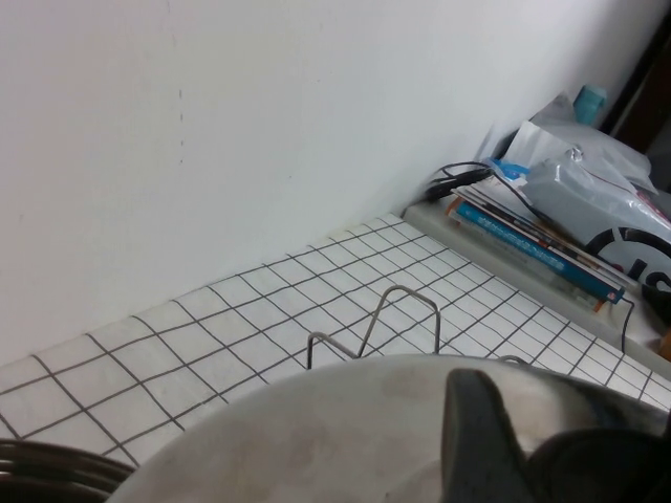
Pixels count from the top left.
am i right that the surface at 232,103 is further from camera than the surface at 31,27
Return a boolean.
True
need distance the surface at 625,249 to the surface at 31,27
83.2 cm
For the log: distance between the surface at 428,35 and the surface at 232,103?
30.3 cm
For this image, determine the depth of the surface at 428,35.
71.1 cm
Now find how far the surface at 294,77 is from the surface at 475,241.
48.6 cm
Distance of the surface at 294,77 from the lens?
55.3 cm
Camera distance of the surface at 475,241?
94.9 cm
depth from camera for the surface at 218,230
59.5 cm
